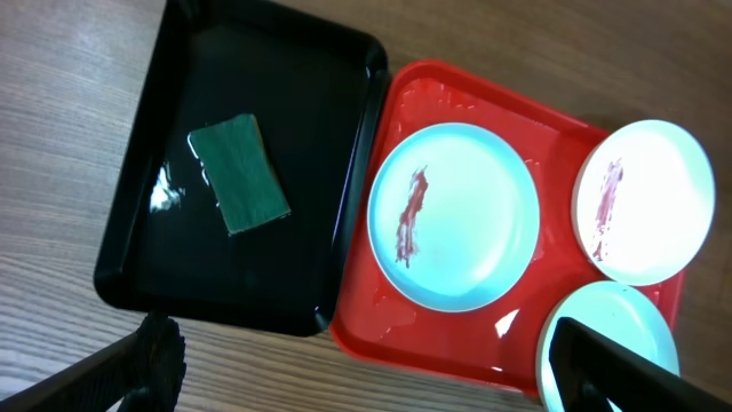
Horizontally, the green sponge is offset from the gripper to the left.
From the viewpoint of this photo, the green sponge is 12.2 in away.
